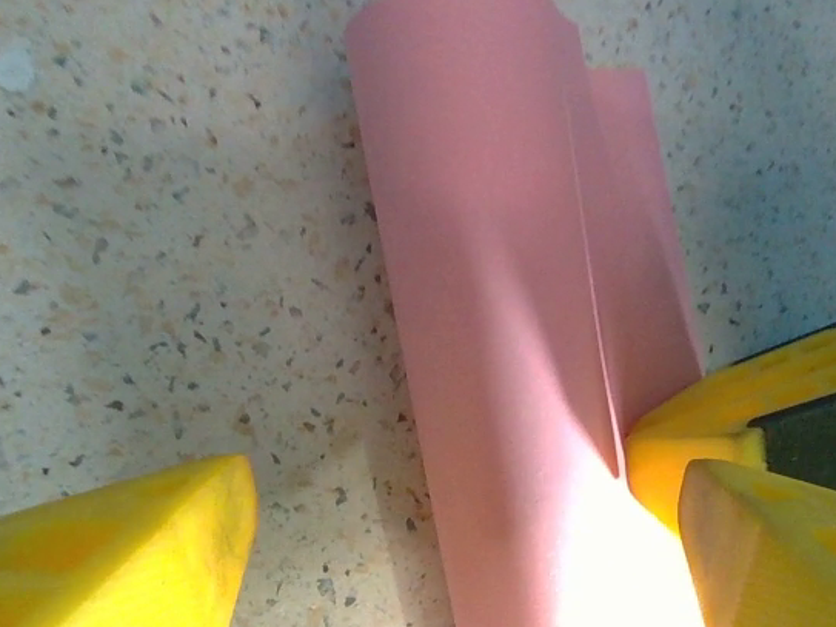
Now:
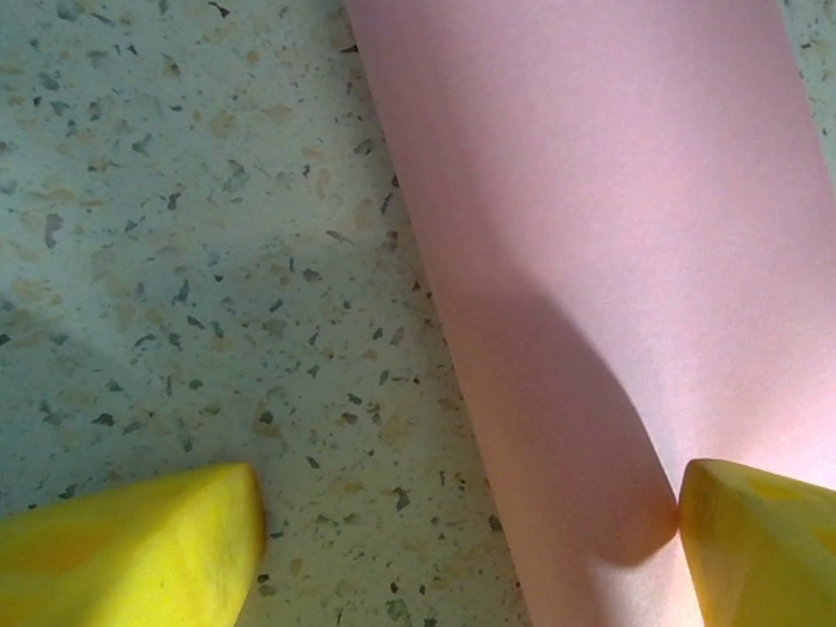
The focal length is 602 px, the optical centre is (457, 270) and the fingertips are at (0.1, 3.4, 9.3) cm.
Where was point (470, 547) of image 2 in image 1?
[389, 542]
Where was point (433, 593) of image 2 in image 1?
[355, 576]
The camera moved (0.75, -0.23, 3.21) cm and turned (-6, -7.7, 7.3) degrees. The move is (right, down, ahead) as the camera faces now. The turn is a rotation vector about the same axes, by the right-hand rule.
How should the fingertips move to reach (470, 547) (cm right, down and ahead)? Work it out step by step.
Same point in image 1: (389, 542)
Lens distortion: small
Without the rotation = (389, 542) rotated by (6, 7.7, -7.3) degrees = (501, 470)
Parallax in y = 470 - 547 = -77 px
Pixels from centre = 470 - 270 = 200 px
Depth = (focal length · move down - pixels from centre · move ahead) / parallax = (602 · (-0.23) - 200 · 3.21) / (-77) = (-138.46 - 642) / (-77) = -780.46 / (-77) = 10.1 cm
Right of the camera = (x - centre x) · depth / focal length = (470 - 457) · 10.1 / 602 = 0.2 cm
Down from the camera = (y - centre y) · depth / focal length = (547 - 270) · 10.1 / 602 = 4.6 cm
Offset = (right, down, depth) - fingertips = (0.2, 4.6, 10.1) - (0.1, 3.4, 9.3) = (0.1, 1.2, 0.8) cm
Would closing now pinch that exact spot? maybe
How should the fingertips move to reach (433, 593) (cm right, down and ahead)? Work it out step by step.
Same point in image 1: (355, 576)
Lens distortion: small
Without the rotation = (355, 576) rotated by (6, 7.7, -7.3) degrees = (473, 503)
Parallax in y = 503 - 593 = -90 px
Pixels from centre = 503 - 270 = 233 px
Depth = (focal length · move down - pixels from centre · move ahead) / parallax = (602 · (-0.23) - 233 · 3.21) / (-90) = (-138.46 - 747.93) / (-90) = -886.39 / (-90) = 9.8 cm
Right of the camera = (x - centre x) · depth / focal length = (433 - 457) · 9.8 / 602 = -0.4 cm
Down from the camera = (y - centre y) · depth / focal length = (593 - 270) · 9.8 / 602 = 5.3 cm
Offset = (right, down, depth) - fingertips = (-0.4, 5.3, 9.8) - (0.1, 3.4, 9.3) = (-0.5, 1.9, 0.5) cm
Would closing now pinch that exact spot? no
